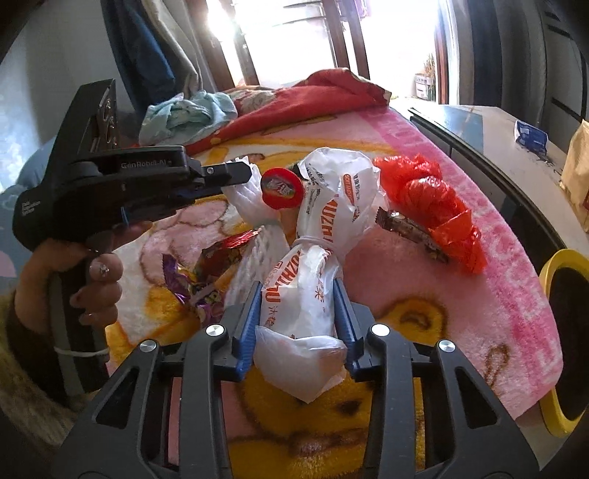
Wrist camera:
<question>Give me the depth of the surface at [228, 255]. (in inches)</question>
<answer>6.5 inches</answer>
<question>Estimate the depth separation of the surface at [233, 64] relative to the surface at [416, 252]. (in inches)</question>
<answer>39.9 inches</answer>
<question>Estimate depth: the surface at [451, 163]. (in inches)</question>
<answer>9.7 inches</answer>
<question>Which is the closer of the two, the surface at [270, 114] or the surface at [262, 392]?</question>
<answer>The surface at [262, 392]</answer>
